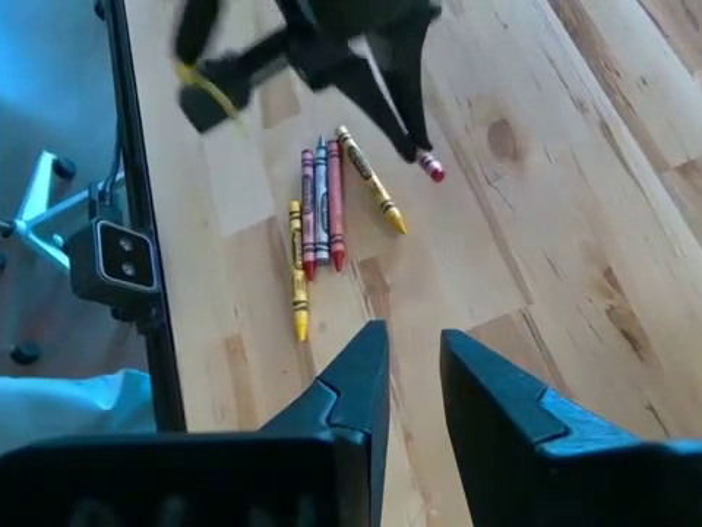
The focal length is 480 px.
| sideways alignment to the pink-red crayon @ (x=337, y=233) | left by 3.9 centimetres |
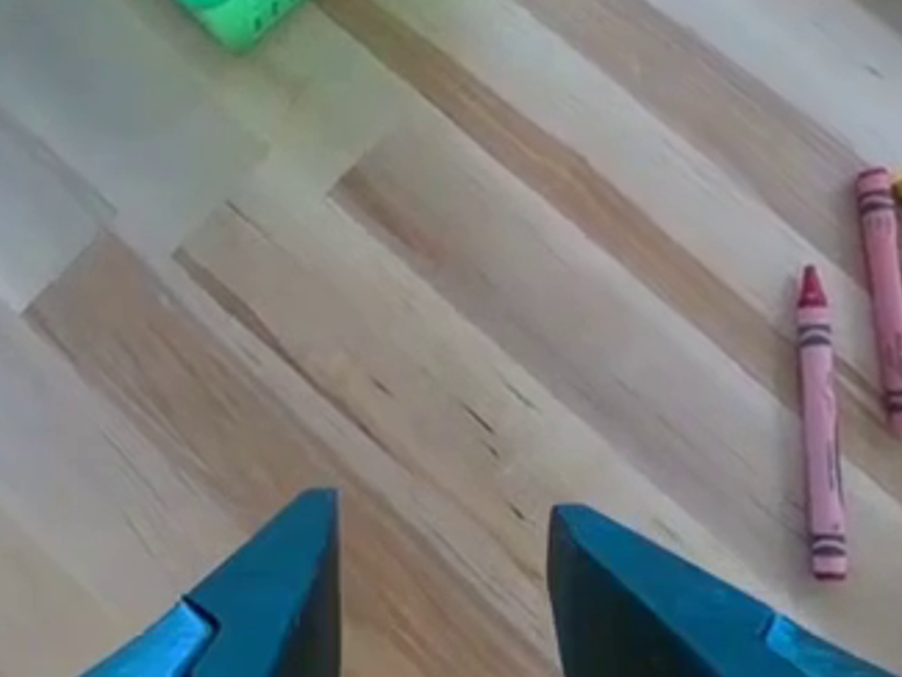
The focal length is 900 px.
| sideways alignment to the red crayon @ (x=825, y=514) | right by 11.6 centimetres |
